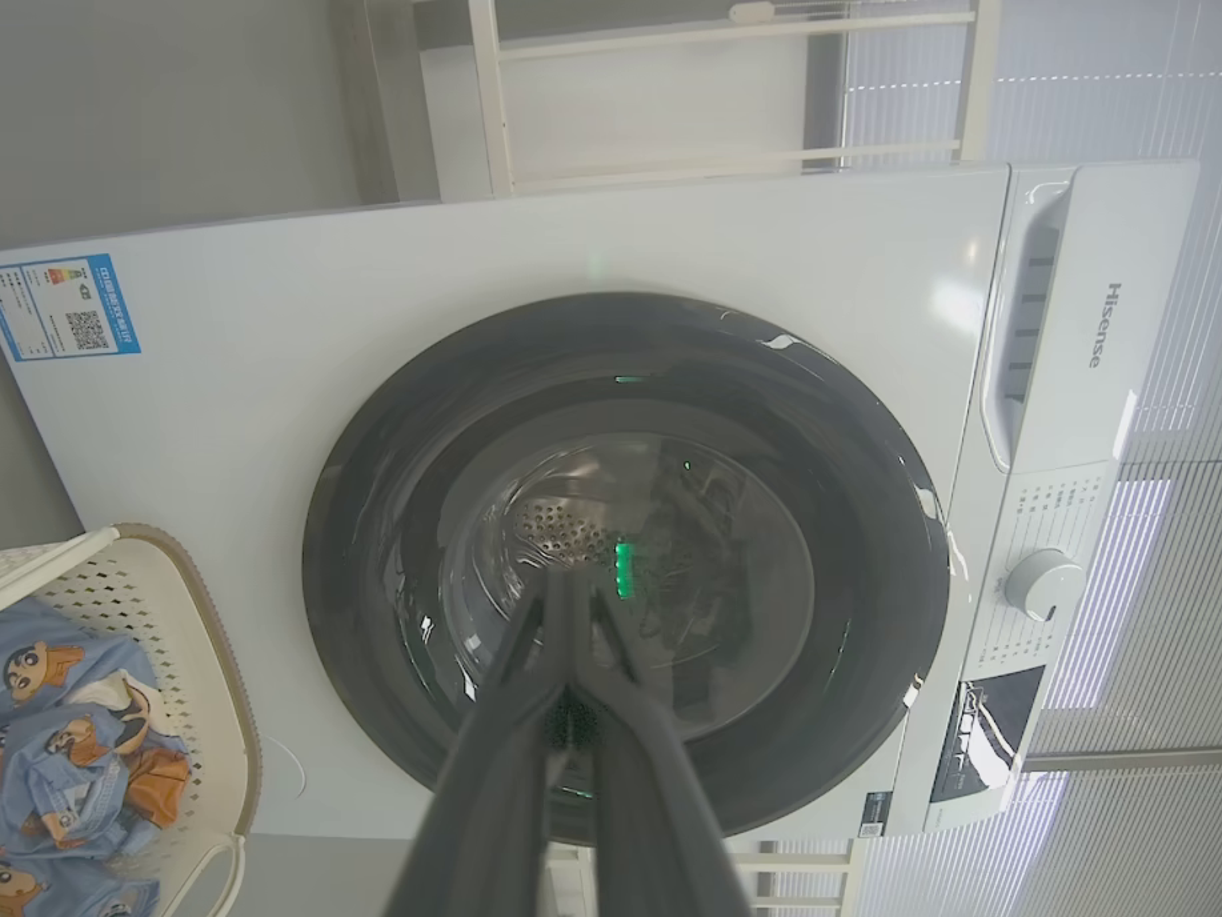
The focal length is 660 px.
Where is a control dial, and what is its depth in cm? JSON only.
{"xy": [1042, 581], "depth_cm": 46.1}
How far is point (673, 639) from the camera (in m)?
0.56
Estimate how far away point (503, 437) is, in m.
0.45
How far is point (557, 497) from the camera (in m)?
0.51
